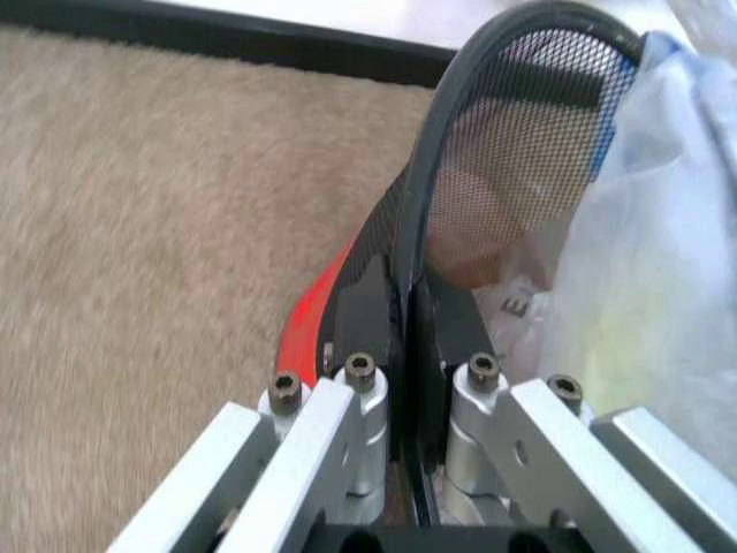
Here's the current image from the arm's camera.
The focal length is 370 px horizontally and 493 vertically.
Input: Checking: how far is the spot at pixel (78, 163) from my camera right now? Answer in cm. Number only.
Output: 34.6
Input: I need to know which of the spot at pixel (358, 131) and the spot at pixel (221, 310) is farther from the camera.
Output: spot at pixel (358, 131)
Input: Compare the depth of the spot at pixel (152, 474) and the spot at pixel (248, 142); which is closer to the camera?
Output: spot at pixel (152, 474)
